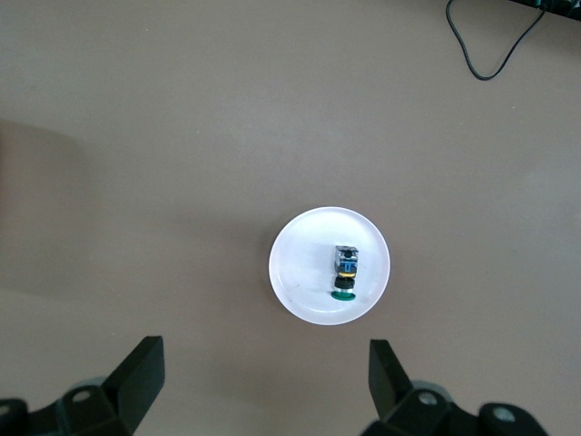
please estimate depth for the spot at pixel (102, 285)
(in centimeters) 55.5
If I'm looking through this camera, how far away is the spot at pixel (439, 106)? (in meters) 0.534
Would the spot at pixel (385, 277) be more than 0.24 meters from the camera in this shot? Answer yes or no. yes
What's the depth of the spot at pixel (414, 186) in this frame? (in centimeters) 54.6
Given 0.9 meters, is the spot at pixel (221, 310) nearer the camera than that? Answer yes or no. yes
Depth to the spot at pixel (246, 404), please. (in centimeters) 58.0
